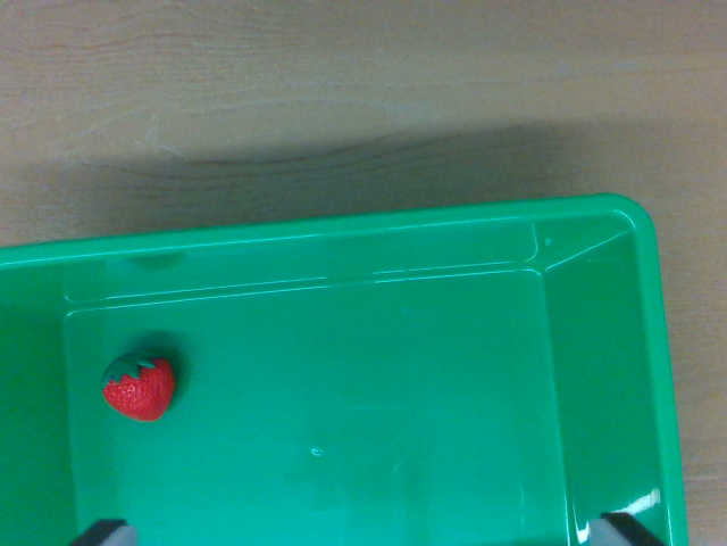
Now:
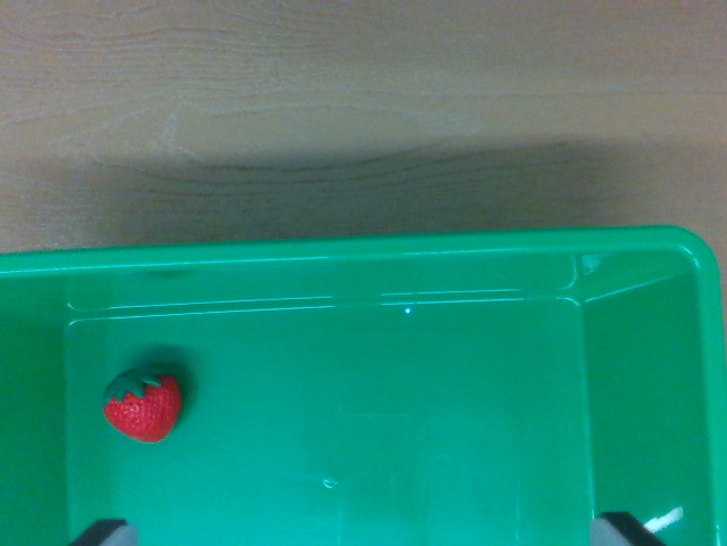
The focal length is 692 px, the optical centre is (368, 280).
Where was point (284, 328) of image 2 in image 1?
[269, 310]
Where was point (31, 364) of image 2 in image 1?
[33, 353]
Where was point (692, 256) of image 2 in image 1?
[629, 220]
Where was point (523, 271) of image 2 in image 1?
[483, 244]
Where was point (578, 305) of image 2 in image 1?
[540, 274]
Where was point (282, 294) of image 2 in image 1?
[265, 278]
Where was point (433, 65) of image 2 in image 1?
[396, 58]
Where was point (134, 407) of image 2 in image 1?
[131, 388]
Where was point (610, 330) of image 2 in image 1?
[569, 296]
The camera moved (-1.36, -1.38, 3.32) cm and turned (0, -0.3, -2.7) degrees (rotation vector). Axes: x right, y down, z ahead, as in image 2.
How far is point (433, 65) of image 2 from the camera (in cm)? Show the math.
In image 1: (396, 58)
Lens distortion: small
With the camera's turn undone = (396, 58) rotated by (0, 0.3, 2.7) degrees = (410, 60)
Shift in x = 410 − 433 = -23 px
Pixels from centre = 410 − 368 = 42 px
Depth = (focal length × move right − pixels from centre × move ahead) ÷ shift = (692 × (-1.36) − 42 × 3.32) ÷ (-23) = (-941.12 − 139.44) ÷ (-23) = -1080.56 ÷ (-23) = 47.0 cm
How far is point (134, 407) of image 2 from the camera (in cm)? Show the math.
In image 1: (131, 388)
Lens distortion: small
With the camera's turn undone = (131, 388) rotated by (0, 0.3, 2.7) degrees = (130, 377)
Shift in y = 377 − 407 = -30 px
Pixels from centre = 377 − 280 = 97 px
Depth = (focal length × move down − pixels from centre × move ahead) ÷ shift = (692 × (-1.38) − 97 × 3.32) ÷ (-30) = (-954.96 − 322.04) ÷ (-30) = -1277 ÷ (-30) = 42.6 cm
